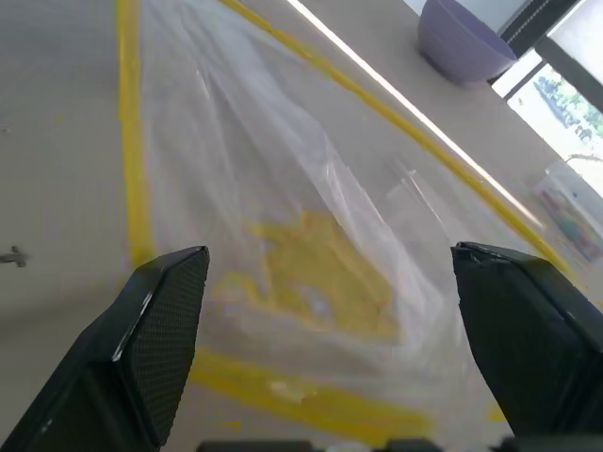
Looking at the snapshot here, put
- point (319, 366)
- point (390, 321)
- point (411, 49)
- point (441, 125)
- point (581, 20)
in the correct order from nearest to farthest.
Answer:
point (319, 366) → point (390, 321) → point (441, 125) → point (411, 49) → point (581, 20)

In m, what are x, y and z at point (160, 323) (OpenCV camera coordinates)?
(-0.026, 0.018, 0.070)

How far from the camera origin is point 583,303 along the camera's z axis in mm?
63

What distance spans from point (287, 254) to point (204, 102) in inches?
3.70

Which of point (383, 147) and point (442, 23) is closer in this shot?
point (383, 147)

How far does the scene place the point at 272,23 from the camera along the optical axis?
0.303m

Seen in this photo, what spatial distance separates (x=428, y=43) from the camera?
1.478ft

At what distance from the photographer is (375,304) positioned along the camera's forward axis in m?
0.174

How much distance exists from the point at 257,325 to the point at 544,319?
0.095 metres

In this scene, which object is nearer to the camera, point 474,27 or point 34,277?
point 34,277

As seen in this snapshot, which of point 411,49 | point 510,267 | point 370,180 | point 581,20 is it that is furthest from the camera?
point 581,20

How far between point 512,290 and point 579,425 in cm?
2.4

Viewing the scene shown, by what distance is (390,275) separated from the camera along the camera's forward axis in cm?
19.1

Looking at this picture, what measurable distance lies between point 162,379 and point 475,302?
0.071m

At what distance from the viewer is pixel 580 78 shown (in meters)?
0.662

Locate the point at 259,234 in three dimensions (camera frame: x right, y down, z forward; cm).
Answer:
(-1.7, 0.4, 16.4)

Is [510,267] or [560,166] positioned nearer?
[510,267]

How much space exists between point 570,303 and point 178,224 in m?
0.125

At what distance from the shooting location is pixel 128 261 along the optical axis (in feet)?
0.413

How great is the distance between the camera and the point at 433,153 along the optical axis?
1.008 feet

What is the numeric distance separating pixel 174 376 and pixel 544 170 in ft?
1.590

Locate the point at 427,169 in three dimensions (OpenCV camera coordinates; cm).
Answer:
(9.9, -4.3, 28.2)

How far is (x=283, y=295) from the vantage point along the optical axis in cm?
15.1
